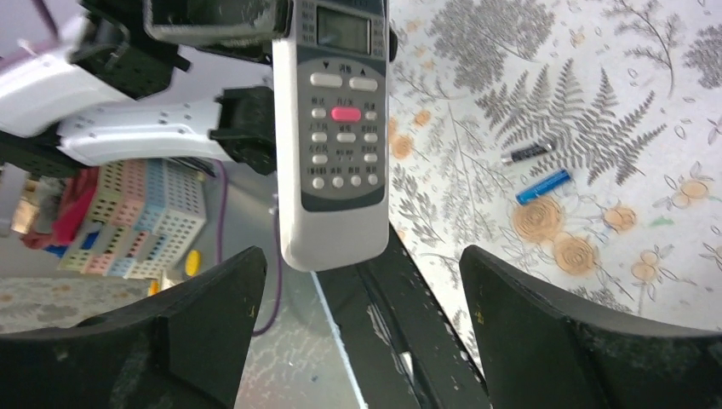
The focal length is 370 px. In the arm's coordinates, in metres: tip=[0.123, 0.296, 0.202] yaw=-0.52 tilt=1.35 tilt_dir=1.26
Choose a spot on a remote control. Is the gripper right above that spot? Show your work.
Remote control: pixel (332, 53)
Spot straight below the gripper: (539, 302)
Error right in the image ≈ 0.012 m, after correcting for the viewing angle (in raw pixels, the point is left of the landing spot)
Error up in the image ≈ 0.076 m
Image right, in the arm's axes = (cos(yaw), sin(yaw)) = (cos(-0.52), sin(-0.52)) = (0.868, -0.497)
Image up, in the arm's axes = (-sin(yaw), cos(yaw)) = (0.497, 0.868)
Move = error right × image right + error up × image up = 0.012 × (0.868, -0.497) + 0.076 × (0.497, 0.868) = (0.048, 0.060) m
New position = tip + move = (0.123, 0.296) + (0.048, 0.060) = (0.171, 0.356) m
Length of the move = √(0.048² + 0.060²) = 0.077 m
Lined up (within 0.02 m)? 0.077 ≥ 0.02, so no
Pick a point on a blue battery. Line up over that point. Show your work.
Blue battery: pixel (558, 178)
Spot straight below the gripper: (539, 302)
Error right in the image ≈ 0.033 m
Error up in the image ≈ 0.091 m
Image right, in the arm's axes = (cos(yaw), sin(yaw)) = (cos(-0.52), sin(-0.52)) = (0.868, -0.497)
Image up, in the arm's axes = (-sin(yaw), cos(yaw)) = (0.497, 0.868)
Move = error right × image right + error up × image up = 0.033 × (0.868, -0.497) + 0.091 × (0.497, 0.868) = (0.074, 0.063) m
New position = tip + move = (0.123, 0.296) + (0.074, 0.063) = (0.197, 0.359) m
Length of the move = √(0.074² + 0.063²) = 0.097 m
Already lined up (within 0.02 m)? 0.097 ≥ 0.02, so no
